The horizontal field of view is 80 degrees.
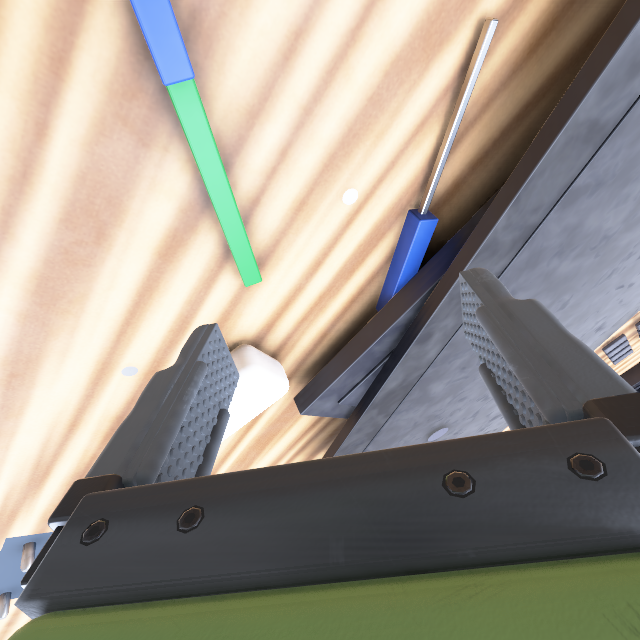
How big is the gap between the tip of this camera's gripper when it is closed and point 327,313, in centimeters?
30.9

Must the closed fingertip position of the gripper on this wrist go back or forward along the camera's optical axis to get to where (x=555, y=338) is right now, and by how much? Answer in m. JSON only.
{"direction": "back", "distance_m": 0.059}

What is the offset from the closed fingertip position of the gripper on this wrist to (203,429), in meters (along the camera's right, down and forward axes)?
(-0.046, 0.033, -0.029)

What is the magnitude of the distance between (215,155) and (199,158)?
11mm

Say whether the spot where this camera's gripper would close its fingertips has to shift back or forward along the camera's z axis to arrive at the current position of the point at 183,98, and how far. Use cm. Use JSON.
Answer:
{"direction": "forward", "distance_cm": 8.6}

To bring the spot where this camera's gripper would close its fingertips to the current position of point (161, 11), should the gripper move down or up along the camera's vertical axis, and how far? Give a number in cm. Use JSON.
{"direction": "up", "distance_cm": 17.1}

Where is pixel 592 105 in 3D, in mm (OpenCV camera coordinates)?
(206, -162, 286)

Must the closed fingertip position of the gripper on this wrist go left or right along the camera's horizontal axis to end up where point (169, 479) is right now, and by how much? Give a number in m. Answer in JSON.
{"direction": "left", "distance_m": 0.049}

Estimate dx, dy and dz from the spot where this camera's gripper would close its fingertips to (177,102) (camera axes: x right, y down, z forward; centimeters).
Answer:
(-9.8, -14.0, 8.6)

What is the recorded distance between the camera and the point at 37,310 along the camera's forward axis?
1.049 feet

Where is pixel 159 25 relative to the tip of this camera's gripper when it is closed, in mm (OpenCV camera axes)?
(-97, -166, 56)

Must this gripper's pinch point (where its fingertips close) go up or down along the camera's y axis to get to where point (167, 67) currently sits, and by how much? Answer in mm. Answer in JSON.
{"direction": "up", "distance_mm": 152}

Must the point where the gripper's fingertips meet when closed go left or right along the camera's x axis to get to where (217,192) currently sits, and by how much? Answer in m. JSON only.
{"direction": "left", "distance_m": 0.086}

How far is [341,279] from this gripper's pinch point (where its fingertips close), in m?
0.282

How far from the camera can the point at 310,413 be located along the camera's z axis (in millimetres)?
507

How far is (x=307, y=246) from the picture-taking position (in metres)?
0.380

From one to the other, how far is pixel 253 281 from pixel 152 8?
0.206 m

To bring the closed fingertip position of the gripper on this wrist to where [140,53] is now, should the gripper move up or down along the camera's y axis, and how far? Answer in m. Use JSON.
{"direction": "up", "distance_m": 0.165}

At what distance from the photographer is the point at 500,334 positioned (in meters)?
0.102

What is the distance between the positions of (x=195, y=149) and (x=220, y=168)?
0.021 meters
